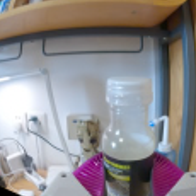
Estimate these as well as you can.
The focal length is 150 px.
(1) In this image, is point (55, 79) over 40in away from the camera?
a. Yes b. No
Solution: b. No
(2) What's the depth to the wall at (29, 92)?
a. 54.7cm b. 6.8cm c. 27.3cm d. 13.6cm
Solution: a. 54.7cm
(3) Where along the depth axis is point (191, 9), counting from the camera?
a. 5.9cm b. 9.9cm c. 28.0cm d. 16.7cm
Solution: c. 28.0cm
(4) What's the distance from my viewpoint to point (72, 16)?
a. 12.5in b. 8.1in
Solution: a. 12.5in
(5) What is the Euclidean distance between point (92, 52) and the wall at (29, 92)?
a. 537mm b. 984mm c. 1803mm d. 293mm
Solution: d. 293mm
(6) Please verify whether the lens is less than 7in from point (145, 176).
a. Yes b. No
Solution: a. Yes
